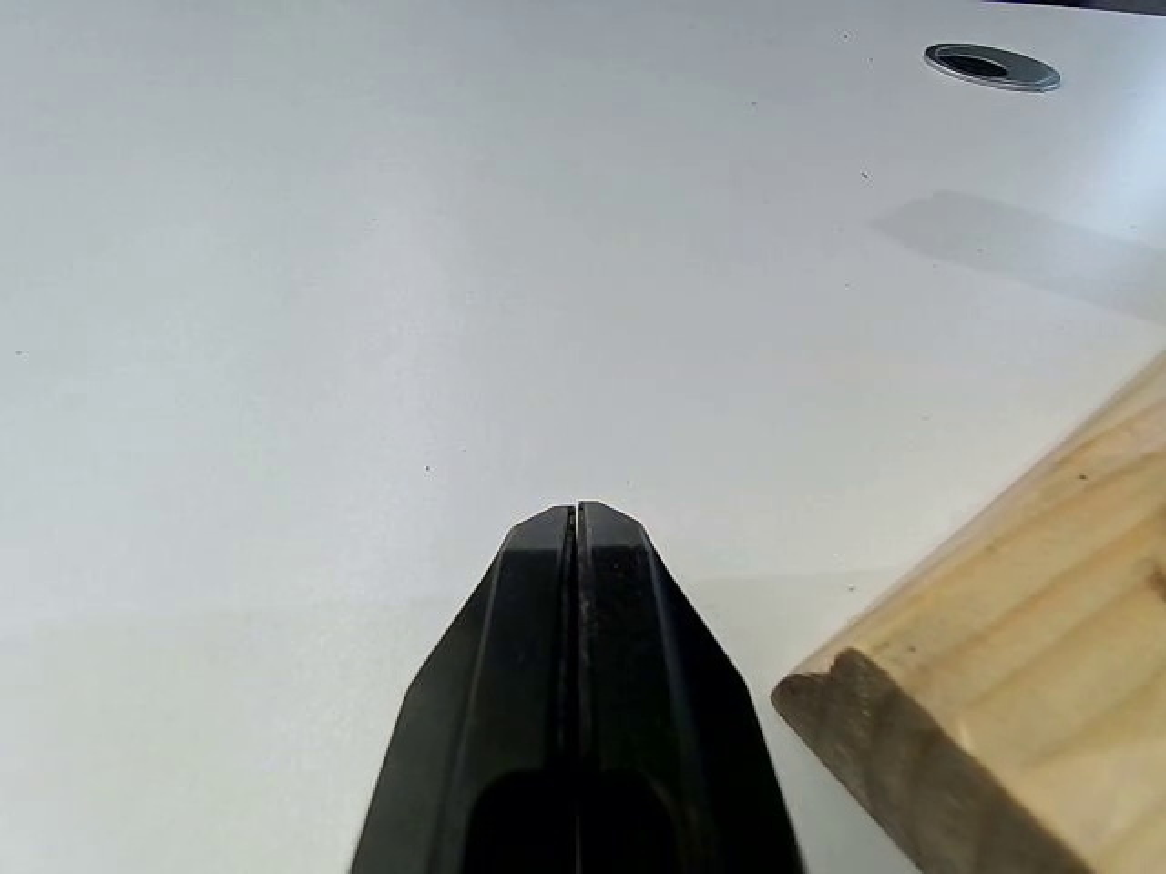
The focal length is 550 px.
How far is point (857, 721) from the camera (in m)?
0.079
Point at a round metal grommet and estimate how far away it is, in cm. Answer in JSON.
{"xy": [981, 64], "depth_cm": 26.7}
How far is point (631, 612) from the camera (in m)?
0.067
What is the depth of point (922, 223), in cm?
18.3
